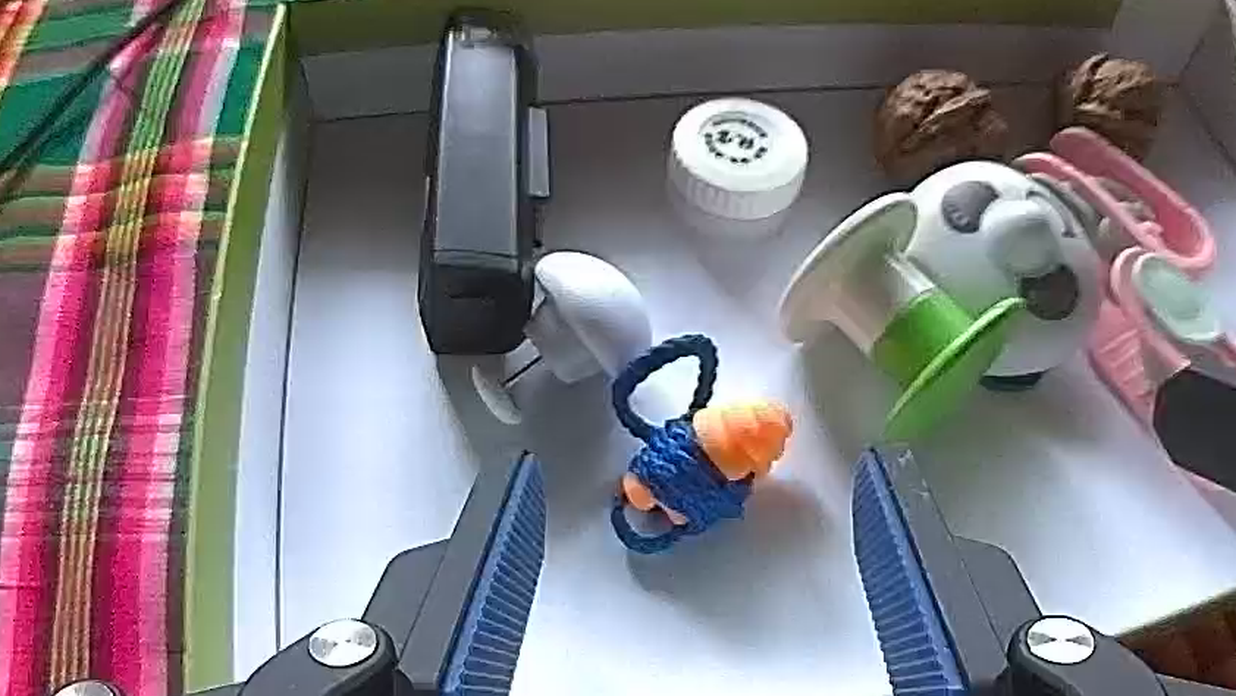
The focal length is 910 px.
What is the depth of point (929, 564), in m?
0.09
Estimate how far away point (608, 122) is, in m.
0.20
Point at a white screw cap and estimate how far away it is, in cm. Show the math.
Position in the image: (734, 154)
Edges: (669, 163), (806, 170)
Apparent span = sqrt((806 - 669)^2 + (170 - 163)^2) = 137 px
True span ≈ 2.6 cm
Distance from the camera = focal length * true span / apparent span = 910 * 2.6 / 137 = 17.3 cm
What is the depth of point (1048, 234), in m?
0.16
